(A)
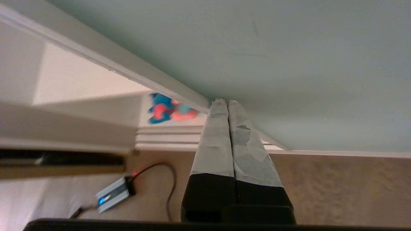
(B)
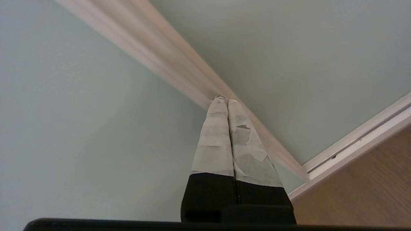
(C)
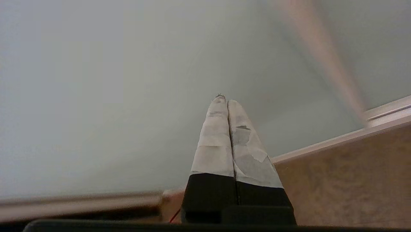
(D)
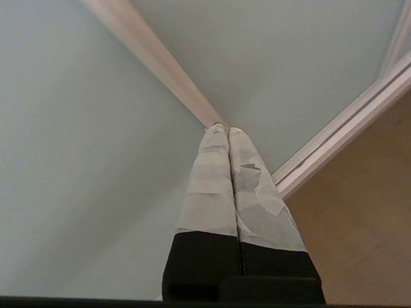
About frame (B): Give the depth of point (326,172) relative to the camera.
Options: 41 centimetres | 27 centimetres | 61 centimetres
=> 61 centimetres
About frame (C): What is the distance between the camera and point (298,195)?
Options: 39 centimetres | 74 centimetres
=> 74 centimetres
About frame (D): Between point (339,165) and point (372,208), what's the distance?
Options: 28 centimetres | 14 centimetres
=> 14 centimetres
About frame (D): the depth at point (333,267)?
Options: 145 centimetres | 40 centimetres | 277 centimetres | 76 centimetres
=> 76 centimetres
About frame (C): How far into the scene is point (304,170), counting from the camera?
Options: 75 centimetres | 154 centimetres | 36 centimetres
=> 75 centimetres
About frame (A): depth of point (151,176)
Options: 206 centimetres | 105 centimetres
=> 105 centimetres
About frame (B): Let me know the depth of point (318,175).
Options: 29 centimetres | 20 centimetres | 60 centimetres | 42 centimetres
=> 60 centimetres
